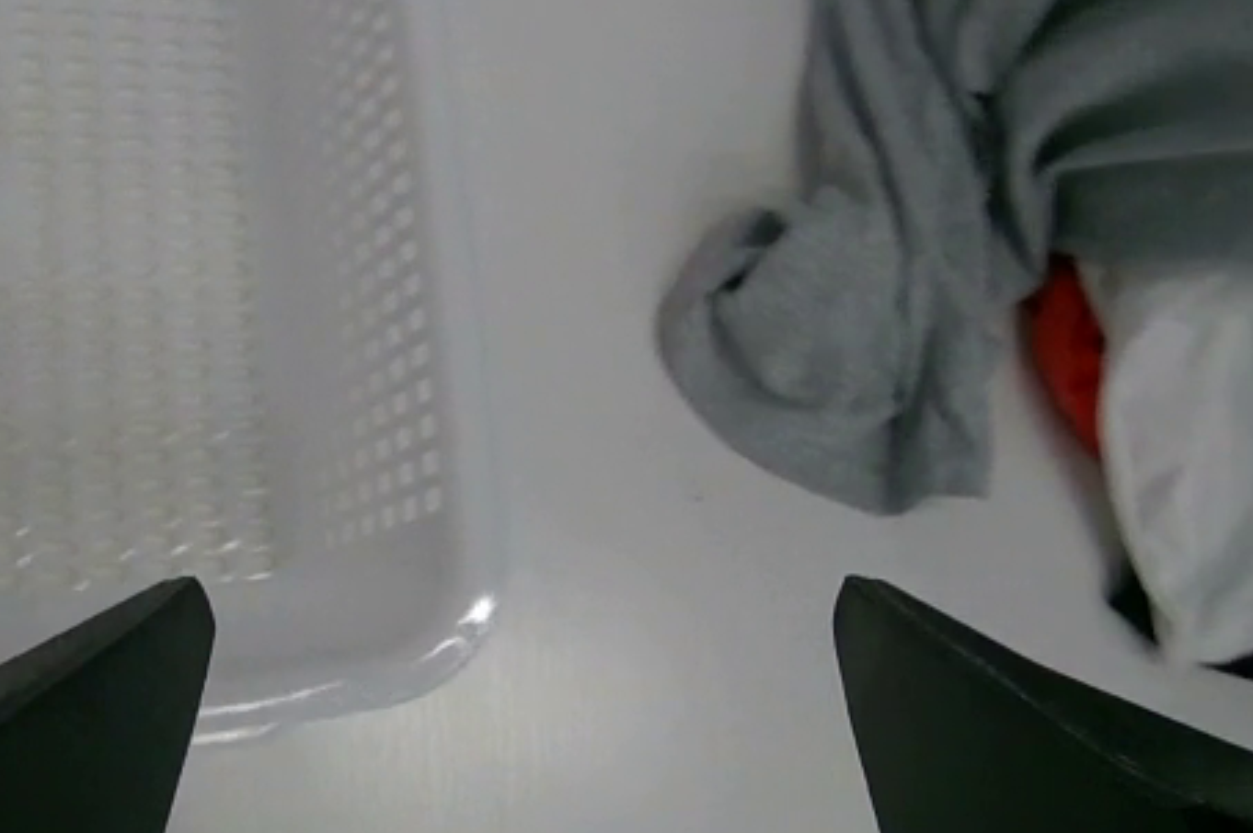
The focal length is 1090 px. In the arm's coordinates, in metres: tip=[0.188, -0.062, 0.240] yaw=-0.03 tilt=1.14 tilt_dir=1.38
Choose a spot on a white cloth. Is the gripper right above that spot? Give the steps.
White cloth: pixel (1232, 456)
Going straight down, the gripper lands at: (353, 653)
Error right in the picture ≈ 0.393 m
Error up in the picture ≈ 0.095 m
Picture right, in the arm's axes = (cos(yaw), sin(yaw)) = (cos(-0.03), sin(-0.03)) = (1.000, -0.030)
Picture up, in the arm's axes = (-sin(yaw), cos(yaw)) = (0.030, 1.000)
Move = error right × picture right + error up × picture up = 0.393 × (1.000, -0.030) + 0.095 × (0.030, 1.000) = (0.396, 0.083) m
New position = tip + move = (0.188, -0.062) + (0.396, 0.083) = (0.584, 0.021) m
Distance to move = √(0.396² + 0.083²) = 0.405 m
Lined up (within 0.02 m)? 0.405 ≥ 0.02, so no
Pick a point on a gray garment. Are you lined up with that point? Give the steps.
Gray garment: pixel (1110, 28)
Going straight down, the gripper lands at: (353, 653)
Error right in the picture ≈ 0.304 m
Error up in the picture ≈ 0.258 m
Picture right, in the arm's axes = (cos(yaw), sin(yaw)) = (cos(-0.03), sin(-0.03)) = (1.000, -0.030)
Picture up, in the arm's axes = (-sin(yaw), cos(yaw)) = (0.030, 1.000)
Move = error right × picture right + error up × picture up = 0.304 × (1.000, -0.030) + 0.258 × (0.030, 1.000) = (0.312, 0.249) m
New position = tip + move = (0.188, -0.062) + (0.312, 0.249) = (0.500, 0.187) m
Distance to move = √(0.312² + 0.249²) = 0.399 m
Lined up (within 0.02 m)? 0.399 ≥ 0.02, so no
